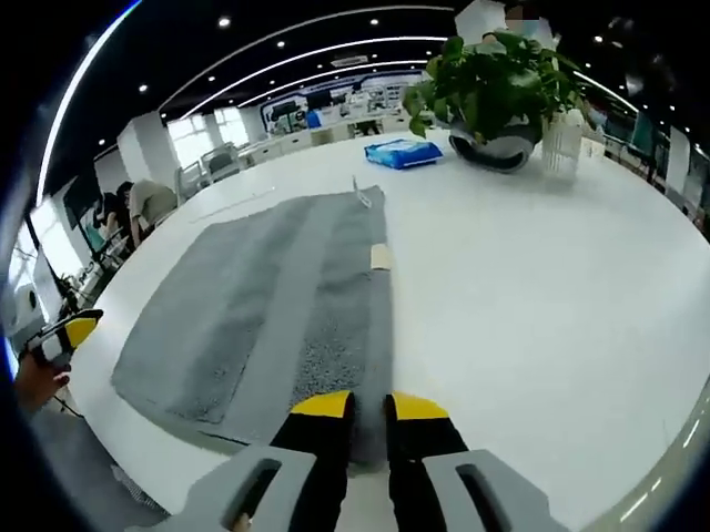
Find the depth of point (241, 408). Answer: 4.7 in or so.
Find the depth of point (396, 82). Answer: 153.5 in or so.
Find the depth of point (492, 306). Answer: 5.9 in or so.
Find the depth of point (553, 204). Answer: 9.5 in or so.
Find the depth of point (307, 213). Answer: 12.5 in or so.
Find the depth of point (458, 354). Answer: 5.2 in or so.
